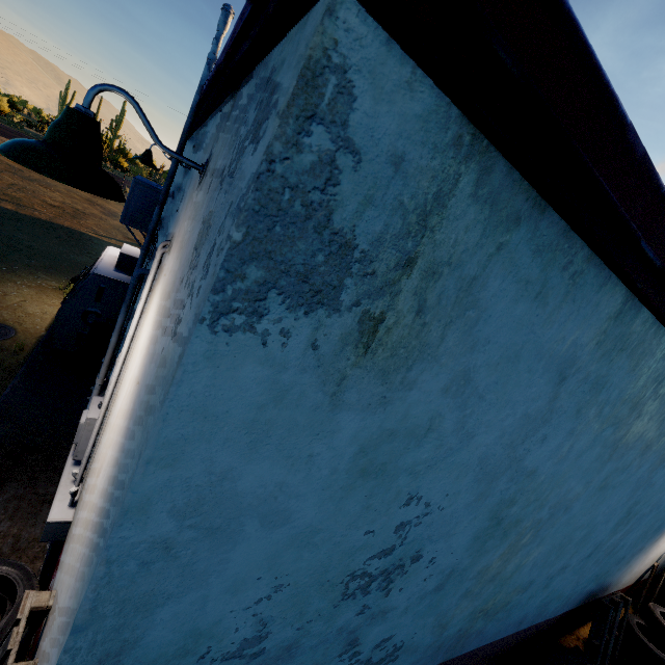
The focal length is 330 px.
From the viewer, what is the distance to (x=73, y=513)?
96.3 inches

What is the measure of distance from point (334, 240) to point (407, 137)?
30 cm

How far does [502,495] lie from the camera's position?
1.92 meters

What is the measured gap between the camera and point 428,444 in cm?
139

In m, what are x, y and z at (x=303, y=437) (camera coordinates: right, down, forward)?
(-0.09, 0.34, 1.08)

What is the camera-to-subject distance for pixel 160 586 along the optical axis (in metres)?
1.10

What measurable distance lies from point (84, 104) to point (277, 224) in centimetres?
133

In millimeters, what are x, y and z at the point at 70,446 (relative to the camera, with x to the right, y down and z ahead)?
(-3215, 1394, 4074)

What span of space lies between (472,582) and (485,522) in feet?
2.38

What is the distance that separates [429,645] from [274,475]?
8.56 ft

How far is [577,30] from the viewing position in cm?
77

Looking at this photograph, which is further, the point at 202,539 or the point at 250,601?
the point at 250,601

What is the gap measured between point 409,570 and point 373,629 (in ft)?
1.65

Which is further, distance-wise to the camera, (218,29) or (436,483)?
(218,29)

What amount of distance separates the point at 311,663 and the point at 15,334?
21.9 ft

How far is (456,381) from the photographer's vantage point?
129 centimetres

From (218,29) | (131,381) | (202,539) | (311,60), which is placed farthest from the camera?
(218,29)

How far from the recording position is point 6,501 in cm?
323

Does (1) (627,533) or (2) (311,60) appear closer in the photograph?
(2) (311,60)

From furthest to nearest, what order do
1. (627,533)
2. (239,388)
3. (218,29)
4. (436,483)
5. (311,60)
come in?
1. (627,533)
2. (218,29)
3. (436,483)
4. (239,388)
5. (311,60)

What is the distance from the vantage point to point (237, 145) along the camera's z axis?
1035mm

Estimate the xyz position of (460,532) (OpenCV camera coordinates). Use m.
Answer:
(0.73, 1.14, 1.90)

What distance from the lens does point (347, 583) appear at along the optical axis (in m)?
1.62
